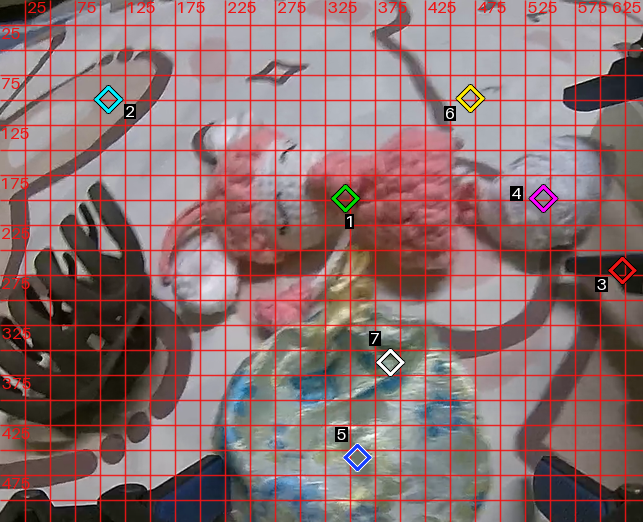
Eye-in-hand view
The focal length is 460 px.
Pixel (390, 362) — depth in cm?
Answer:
13.8 centimetres
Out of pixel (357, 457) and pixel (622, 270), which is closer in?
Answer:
Pixel (357, 457)
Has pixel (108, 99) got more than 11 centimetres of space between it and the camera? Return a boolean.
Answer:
True
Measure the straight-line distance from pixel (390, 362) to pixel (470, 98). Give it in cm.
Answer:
19.7 centimetres
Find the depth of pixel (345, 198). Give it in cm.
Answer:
16.4 centimetres
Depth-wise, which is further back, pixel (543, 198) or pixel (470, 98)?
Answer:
Pixel (470, 98)
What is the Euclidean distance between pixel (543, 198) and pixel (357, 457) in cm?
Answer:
12.5 centimetres
